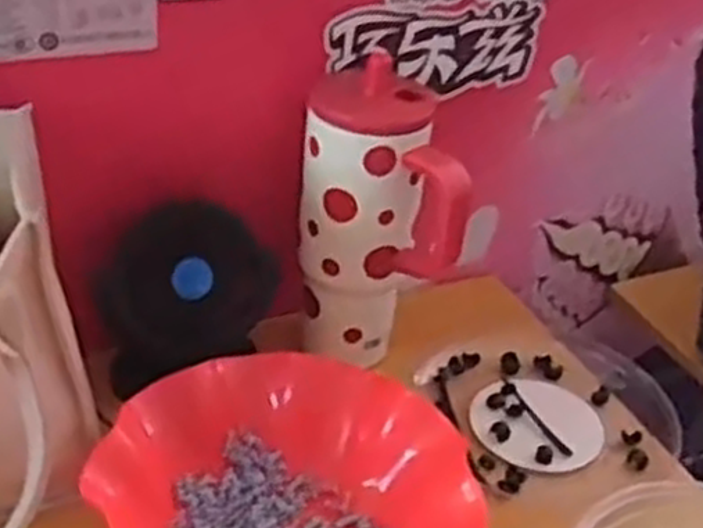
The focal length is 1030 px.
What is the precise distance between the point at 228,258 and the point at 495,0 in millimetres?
276

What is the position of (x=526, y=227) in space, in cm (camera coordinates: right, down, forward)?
(15.8, -3.2, 93.3)

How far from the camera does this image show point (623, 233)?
997mm

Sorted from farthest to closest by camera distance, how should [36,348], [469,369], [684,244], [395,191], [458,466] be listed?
[684,244] → [469,369] → [395,191] → [458,466] → [36,348]

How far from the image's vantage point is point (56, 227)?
679 mm

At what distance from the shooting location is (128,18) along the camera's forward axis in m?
0.66

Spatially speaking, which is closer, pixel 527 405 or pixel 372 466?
pixel 372 466

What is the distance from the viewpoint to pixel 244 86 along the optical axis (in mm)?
710

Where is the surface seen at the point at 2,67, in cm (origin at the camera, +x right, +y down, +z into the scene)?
(-21.4, -12.0, 63.7)

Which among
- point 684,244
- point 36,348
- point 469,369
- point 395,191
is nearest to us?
point 36,348

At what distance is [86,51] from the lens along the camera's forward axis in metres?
0.66

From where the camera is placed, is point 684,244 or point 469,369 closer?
point 469,369

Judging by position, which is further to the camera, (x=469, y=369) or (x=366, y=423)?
(x=469, y=369)

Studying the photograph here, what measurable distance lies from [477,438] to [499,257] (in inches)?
9.71

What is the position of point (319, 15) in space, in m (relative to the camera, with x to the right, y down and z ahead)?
(-0.022, -0.171, 0.717)

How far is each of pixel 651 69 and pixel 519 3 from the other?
0.17m

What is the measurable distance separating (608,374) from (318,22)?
0.35m

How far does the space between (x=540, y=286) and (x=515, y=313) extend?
0.10 metres

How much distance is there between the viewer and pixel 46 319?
554 mm

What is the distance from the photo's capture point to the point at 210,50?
69.2 centimetres

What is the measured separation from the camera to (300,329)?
80.0 centimetres

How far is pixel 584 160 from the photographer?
3.008 feet

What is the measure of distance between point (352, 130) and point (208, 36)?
113mm
